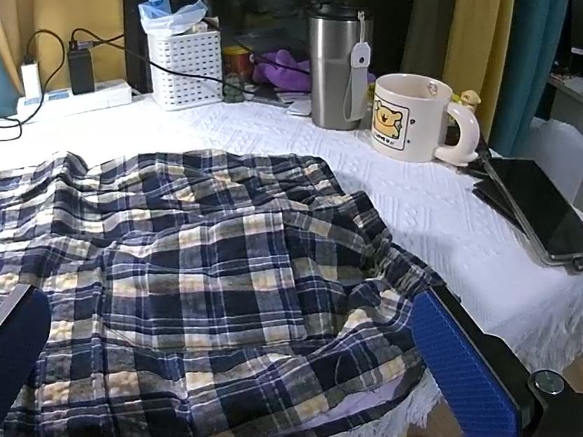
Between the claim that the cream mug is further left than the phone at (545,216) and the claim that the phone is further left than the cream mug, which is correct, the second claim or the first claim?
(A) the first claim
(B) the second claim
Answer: (A)
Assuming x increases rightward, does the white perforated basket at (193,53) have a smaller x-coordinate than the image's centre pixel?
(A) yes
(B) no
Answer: (A)
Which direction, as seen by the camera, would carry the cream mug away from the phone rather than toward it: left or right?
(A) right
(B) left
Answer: (B)
